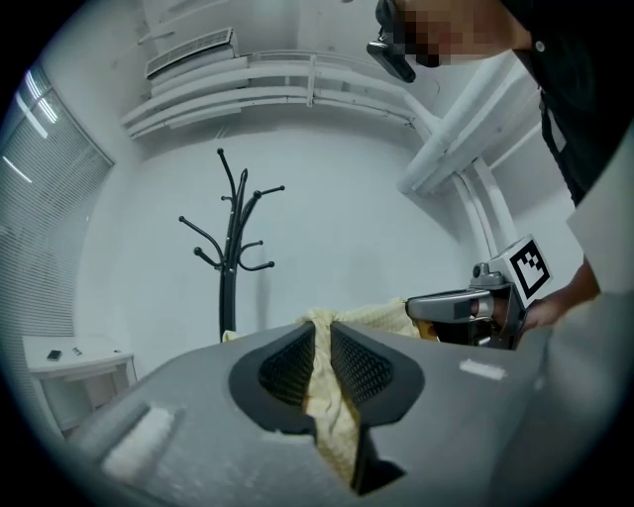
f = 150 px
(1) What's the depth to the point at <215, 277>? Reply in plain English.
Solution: The distance between the lens and the point at <215, 277> is 73.9 cm.
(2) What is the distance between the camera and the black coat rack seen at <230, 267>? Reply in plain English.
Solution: The estimated depth of the black coat rack seen at <230, 267> from the camera is 40.0 cm.
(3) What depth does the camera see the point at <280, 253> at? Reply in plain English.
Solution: The depth of the point at <280, 253> is 83.4 cm.
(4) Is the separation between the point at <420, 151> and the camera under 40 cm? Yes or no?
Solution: No
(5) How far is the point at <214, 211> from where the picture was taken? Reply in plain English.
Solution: In camera coordinates, the point at <214, 211> has a depth of 86.6 cm.
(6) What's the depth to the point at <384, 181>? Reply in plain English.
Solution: Seen from the camera, the point at <384, 181> lies at a depth of 113.1 cm.
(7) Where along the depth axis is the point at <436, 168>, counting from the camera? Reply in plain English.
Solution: The camera sees the point at <436, 168> at a depth of 88.1 cm.
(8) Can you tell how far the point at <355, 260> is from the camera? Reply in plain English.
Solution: In this image, the depth of the point at <355, 260> is roughly 87.8 cm.
